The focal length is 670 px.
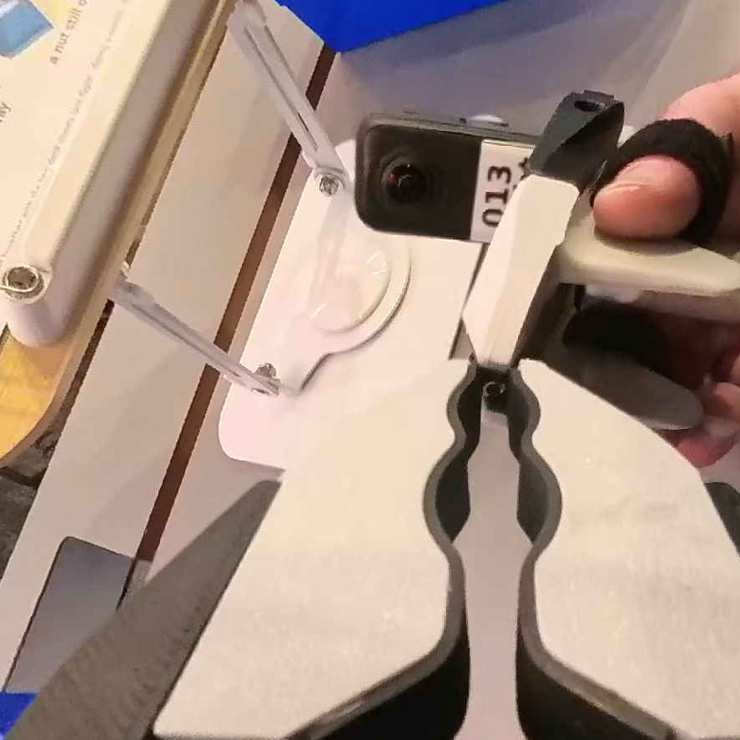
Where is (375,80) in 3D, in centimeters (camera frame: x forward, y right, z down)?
(49.8, 1.1, -20.0)

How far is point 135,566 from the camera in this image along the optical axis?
0.462 metres

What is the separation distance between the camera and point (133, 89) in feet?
0.856

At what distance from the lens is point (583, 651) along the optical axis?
6.5cm

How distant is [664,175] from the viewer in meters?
0.151

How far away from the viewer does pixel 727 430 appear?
179 millimetres

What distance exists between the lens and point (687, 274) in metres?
0.145

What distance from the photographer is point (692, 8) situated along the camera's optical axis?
0.334 m

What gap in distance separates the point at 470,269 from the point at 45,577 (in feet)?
1.262

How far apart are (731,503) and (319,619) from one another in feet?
0.181

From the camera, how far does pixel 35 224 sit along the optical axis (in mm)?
245

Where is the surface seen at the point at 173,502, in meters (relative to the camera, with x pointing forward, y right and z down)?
(0.461, -0.119, 0.089)

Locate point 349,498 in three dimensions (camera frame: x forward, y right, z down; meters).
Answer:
(0.092, -0.002, 0.018)

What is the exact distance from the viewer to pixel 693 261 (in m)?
0.150
